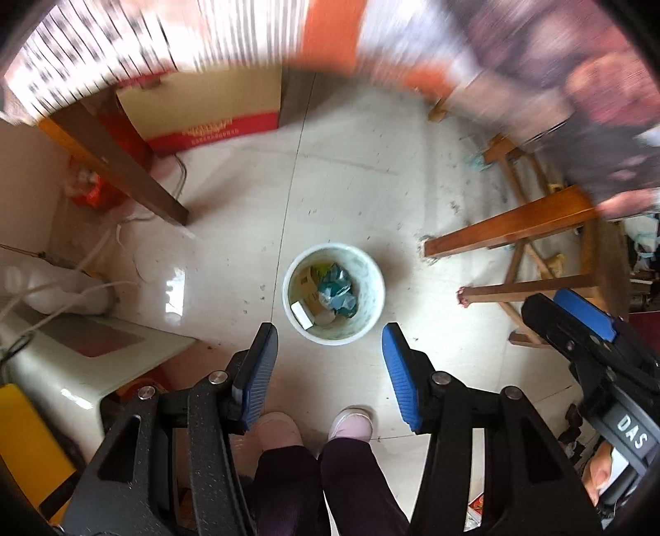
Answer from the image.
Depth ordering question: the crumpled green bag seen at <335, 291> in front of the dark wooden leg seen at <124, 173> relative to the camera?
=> nope
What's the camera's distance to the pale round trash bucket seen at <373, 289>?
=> 18.6 inches
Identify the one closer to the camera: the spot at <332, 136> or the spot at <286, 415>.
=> the spot at <286, 415>
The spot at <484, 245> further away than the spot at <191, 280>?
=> nope
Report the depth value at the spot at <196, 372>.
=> 20.5 inches
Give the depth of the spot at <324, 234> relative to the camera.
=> 24.6 inches
